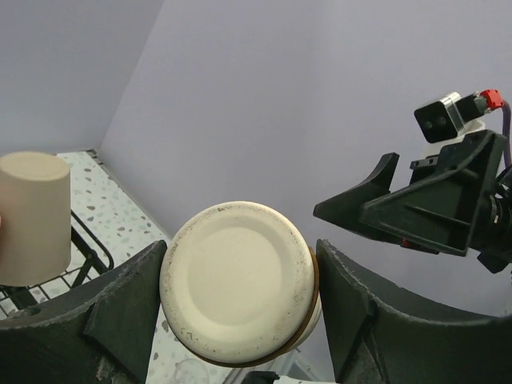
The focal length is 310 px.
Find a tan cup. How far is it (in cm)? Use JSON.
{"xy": [34, 179], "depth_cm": 29.8}
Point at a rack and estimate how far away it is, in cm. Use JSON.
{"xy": [14, 298], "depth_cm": 48.2}
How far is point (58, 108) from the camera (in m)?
0.76
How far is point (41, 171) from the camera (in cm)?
30.9
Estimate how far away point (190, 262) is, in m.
0.13
